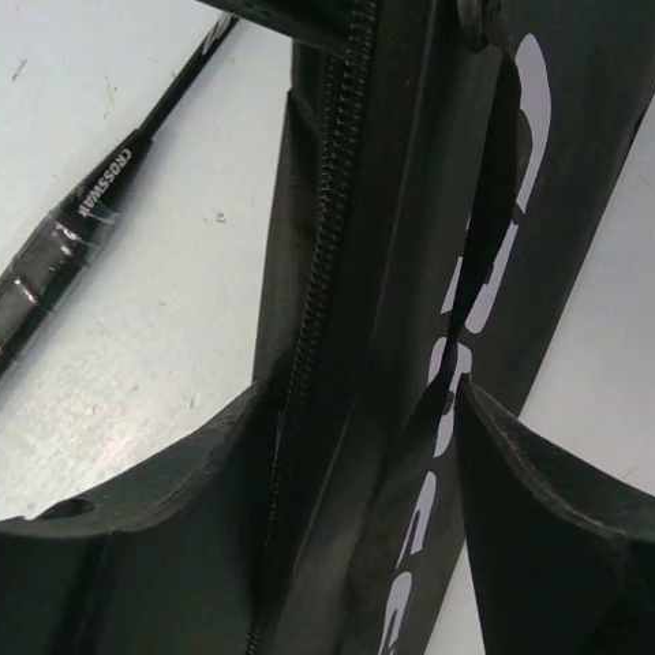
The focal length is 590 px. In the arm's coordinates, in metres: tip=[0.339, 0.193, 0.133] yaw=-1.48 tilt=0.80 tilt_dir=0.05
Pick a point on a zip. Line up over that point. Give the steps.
Zip: at (347, 71)
Going straight down, the gripper lands at: (364, 395)
Error right in the image ≈ -0.005 m
Error up in the image ≈ 0.065 m
Image right, in the arm's axes = (cos(yaw), sin(yaw)) = (cos(-1.48), sin(-1.48)) = (0.091, -0.996)
Image up, in the arm's axes = (-sin(yaw), cos(yaw)) = (0.996, 0.091)
Move = error right × image right + error up × image up = -0.005 × (0.091, -0.996) + 0.065 × (0.996, 0.091) = (0.064, 0.011) m
Target = tip + move = (0.339, 0.193) + (0.064, 0.011) = (0.403, 0.204) m
Length of the move = √(0.064² + 0.011²) = 0.065 m
Lined up to begin with (within 0.02 m)? 0.065 ≥ 0.02, so no
